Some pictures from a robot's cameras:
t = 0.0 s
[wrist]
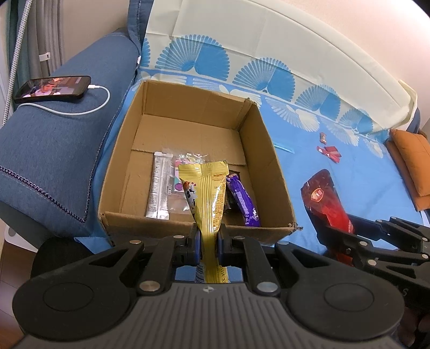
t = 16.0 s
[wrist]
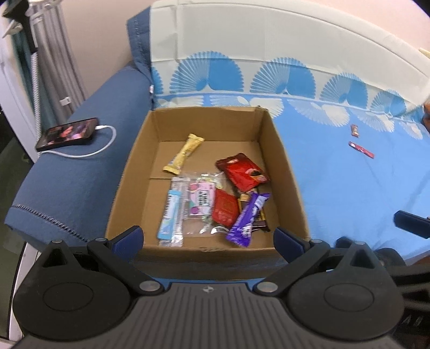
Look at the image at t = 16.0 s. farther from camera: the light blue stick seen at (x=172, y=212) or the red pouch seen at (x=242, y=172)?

the red pouch

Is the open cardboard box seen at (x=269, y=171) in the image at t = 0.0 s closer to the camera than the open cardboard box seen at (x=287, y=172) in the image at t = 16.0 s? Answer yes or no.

no

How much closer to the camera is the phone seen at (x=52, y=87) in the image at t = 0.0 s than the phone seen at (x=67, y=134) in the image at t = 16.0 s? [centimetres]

8.5 centimeters

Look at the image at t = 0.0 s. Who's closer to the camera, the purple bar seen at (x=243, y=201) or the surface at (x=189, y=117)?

the purple bar seen at (x=243, y=201)

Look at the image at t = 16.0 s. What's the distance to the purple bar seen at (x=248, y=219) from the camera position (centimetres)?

32.3 centimeters

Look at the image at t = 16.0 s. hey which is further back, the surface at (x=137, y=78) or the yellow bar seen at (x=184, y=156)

the surface at (x=137, y=78)

